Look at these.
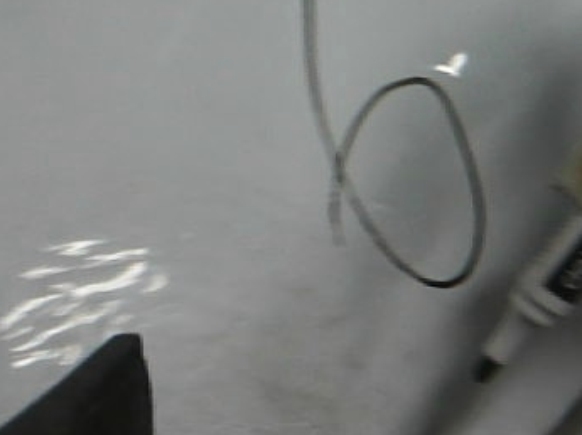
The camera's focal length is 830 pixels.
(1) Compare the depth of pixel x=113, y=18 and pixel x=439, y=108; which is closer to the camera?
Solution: pixel x=113, y=18
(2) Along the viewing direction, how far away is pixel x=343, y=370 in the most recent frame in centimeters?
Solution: 25 centimeters
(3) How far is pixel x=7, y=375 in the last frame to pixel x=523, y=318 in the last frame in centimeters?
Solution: 13 centimeters
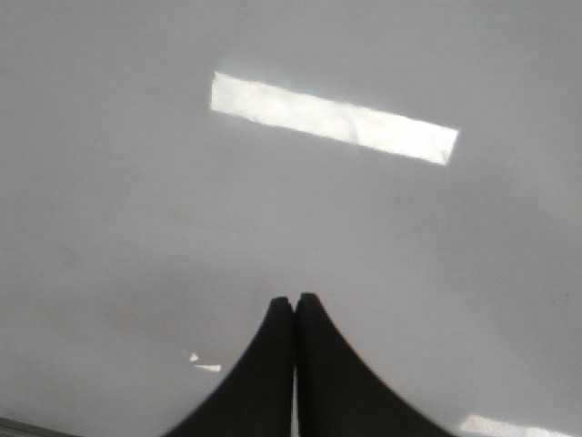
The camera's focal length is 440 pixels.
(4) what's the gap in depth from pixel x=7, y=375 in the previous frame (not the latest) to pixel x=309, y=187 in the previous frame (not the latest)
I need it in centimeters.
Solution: 5 centimeters
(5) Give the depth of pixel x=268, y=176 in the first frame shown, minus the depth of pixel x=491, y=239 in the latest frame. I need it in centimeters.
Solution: 5 centimeters
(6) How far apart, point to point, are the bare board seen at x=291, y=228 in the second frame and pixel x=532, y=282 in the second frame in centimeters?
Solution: 10 centimeters
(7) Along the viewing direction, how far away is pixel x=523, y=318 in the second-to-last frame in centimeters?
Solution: 21 centimeters
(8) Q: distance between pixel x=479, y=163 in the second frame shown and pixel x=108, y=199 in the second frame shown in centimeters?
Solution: 16 centimeters
